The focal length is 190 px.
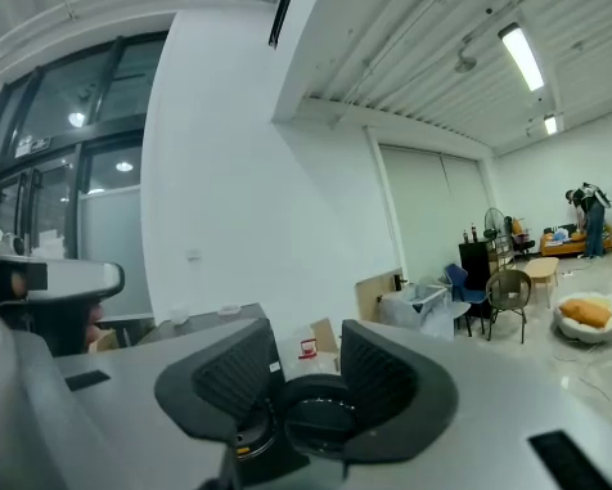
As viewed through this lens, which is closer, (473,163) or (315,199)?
(315,199)

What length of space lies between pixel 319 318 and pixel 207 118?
1.985 meters

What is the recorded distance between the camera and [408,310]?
145.5 centimetres

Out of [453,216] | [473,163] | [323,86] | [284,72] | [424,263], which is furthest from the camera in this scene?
[473,163]

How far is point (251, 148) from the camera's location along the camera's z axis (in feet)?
4.947

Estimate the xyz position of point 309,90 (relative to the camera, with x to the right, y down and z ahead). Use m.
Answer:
(0.030, -1.475, 1.534)

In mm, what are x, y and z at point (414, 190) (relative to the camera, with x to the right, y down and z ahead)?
(1501, -721, 2404)

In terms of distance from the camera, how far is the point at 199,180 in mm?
1356

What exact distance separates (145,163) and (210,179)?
1.822 feet

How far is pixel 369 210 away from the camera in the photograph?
1.900 meters

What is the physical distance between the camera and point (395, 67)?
1.264 m

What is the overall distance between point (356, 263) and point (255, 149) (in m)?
1.373

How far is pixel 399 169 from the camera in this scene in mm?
2340

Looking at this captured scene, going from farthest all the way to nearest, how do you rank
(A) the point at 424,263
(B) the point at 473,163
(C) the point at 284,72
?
(B) the point at 473,163, (A) the point at 424,263, (C) the point at 284,72

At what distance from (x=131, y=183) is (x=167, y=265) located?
3.200 ft

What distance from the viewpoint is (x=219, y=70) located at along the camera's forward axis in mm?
1409

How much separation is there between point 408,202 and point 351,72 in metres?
1.687

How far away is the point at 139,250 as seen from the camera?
1.426 meters

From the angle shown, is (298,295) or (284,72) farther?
(298,295)

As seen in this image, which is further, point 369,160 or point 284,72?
point 369,160

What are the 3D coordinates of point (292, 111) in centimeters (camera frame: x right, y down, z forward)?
(-12.3, -118.1, 148.7)

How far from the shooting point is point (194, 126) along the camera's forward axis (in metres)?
1.340

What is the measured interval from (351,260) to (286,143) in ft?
4.065
